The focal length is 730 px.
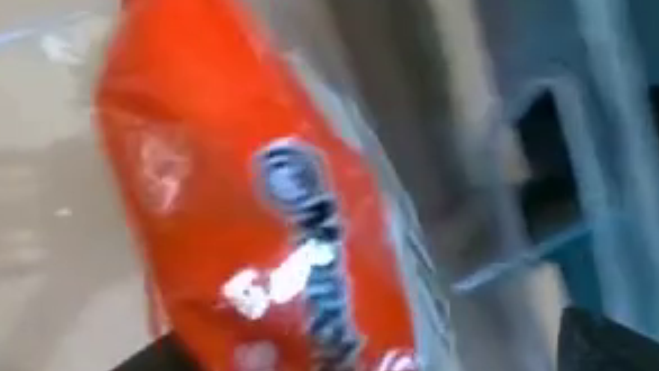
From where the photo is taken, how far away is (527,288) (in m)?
0.197

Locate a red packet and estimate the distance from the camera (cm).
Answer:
[275, 349], 8.7 cm

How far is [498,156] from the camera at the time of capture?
192 millimetres

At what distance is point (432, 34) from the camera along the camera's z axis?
0.612 feet

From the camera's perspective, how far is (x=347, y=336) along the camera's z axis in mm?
88

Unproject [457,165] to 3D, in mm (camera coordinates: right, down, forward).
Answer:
(33, -5, 191)

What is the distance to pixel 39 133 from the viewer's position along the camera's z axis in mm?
177

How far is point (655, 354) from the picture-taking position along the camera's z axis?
9.1 cm

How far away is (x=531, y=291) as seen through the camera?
0.197 meters

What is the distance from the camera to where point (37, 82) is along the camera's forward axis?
17.6 cm

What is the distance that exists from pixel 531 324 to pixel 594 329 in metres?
0.104

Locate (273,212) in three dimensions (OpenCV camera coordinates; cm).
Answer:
(-0.7, 0.3, 8.7)
